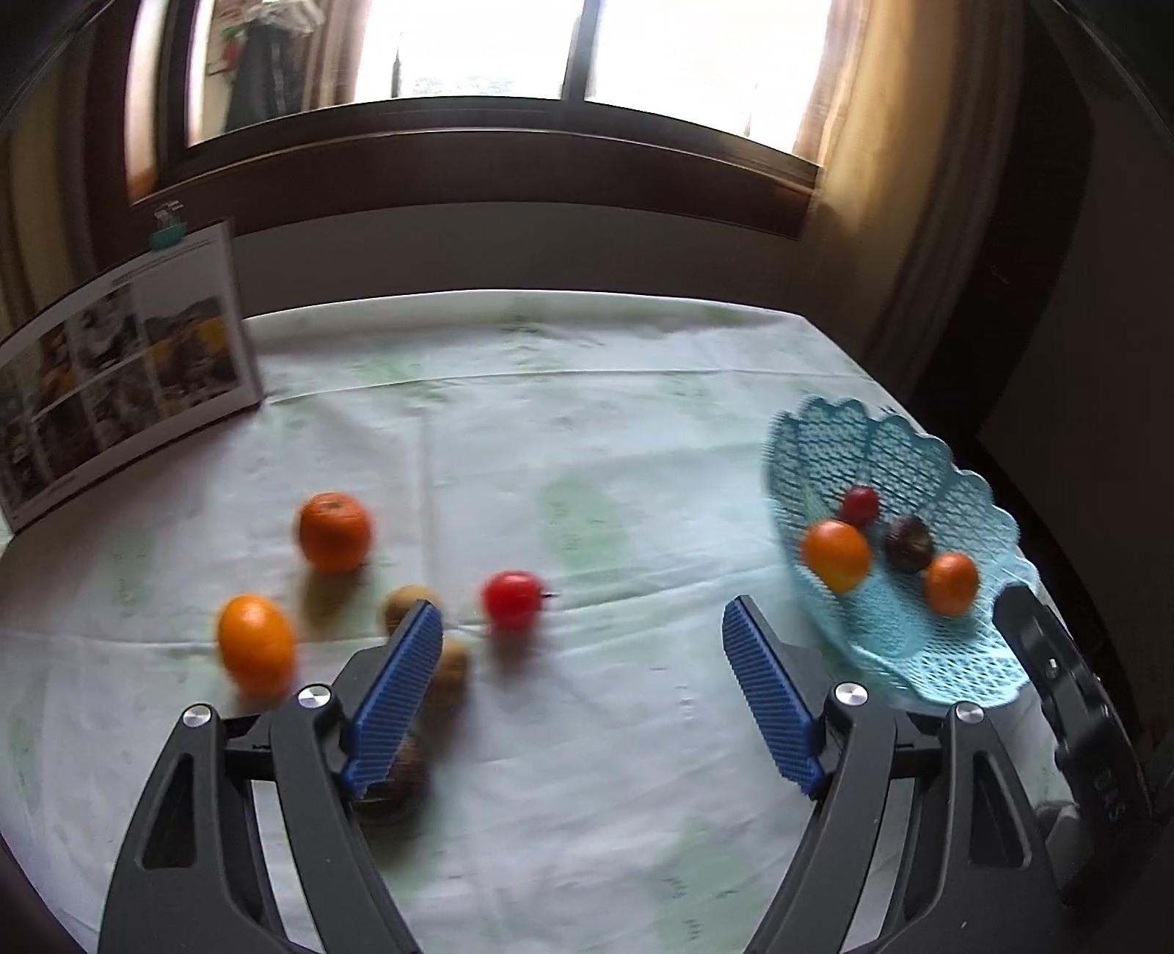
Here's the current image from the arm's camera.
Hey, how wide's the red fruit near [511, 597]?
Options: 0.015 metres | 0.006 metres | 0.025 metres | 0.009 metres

0.025 metres

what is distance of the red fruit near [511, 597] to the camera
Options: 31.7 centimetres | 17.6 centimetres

17.6 centimetres

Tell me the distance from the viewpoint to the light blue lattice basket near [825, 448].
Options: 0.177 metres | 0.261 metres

0.261 metres

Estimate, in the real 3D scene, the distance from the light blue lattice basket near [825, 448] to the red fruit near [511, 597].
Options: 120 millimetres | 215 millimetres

215 millimetres

